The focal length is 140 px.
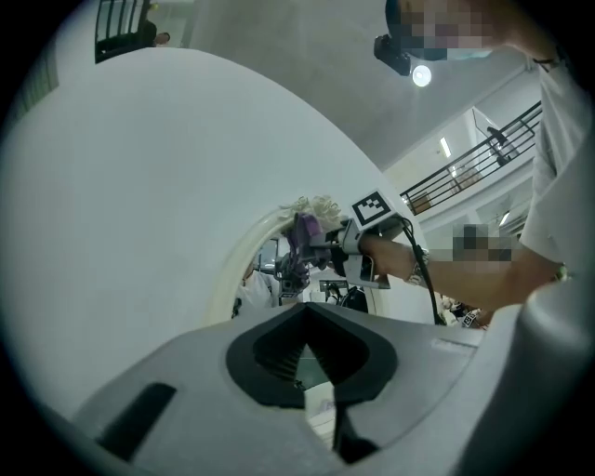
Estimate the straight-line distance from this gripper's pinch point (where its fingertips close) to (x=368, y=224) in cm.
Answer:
15.4

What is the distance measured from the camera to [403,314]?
504mm

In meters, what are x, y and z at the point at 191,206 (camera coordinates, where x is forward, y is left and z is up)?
(0.239, 0.221, 0.060)

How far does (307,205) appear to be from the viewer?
382mm

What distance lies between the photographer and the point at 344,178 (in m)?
0.651

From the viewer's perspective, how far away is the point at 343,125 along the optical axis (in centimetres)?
348.6

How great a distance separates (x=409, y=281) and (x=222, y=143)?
1.808 ft

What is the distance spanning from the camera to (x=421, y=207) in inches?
117.52

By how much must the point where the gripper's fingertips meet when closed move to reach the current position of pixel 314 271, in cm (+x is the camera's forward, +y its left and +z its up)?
(29.2, -3.2, -5.1)

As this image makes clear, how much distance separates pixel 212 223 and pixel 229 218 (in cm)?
3.5

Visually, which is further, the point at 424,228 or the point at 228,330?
the point at 424,228

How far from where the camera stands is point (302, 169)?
477mm

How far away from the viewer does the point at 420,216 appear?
2.820 metres

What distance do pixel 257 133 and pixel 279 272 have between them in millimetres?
487

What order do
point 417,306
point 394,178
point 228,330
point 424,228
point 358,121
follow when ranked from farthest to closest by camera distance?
point 394,178 → point 358,121 → point 424,228 → point 417,306 → point 228,330

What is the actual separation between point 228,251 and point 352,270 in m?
0.230

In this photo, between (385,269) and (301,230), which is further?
(301,230)

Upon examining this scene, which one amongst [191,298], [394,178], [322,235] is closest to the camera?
[191,298]

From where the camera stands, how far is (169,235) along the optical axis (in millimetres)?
202

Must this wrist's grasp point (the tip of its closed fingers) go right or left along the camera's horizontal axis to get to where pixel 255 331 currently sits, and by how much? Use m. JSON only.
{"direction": "left", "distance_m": 0.033}

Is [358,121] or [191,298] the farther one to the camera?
[358,121]

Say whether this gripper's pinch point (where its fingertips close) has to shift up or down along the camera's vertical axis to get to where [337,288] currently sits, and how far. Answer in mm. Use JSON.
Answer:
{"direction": "down", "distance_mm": 113}

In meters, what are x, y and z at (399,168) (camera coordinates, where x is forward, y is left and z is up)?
(3.789, -3.207, 2.211)

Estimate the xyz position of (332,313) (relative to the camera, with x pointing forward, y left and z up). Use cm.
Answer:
(8.4, -2.1, -5.1)

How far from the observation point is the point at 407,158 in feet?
11.427

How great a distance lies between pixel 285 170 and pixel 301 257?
0.284 m

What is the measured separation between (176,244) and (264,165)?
0.312 metres
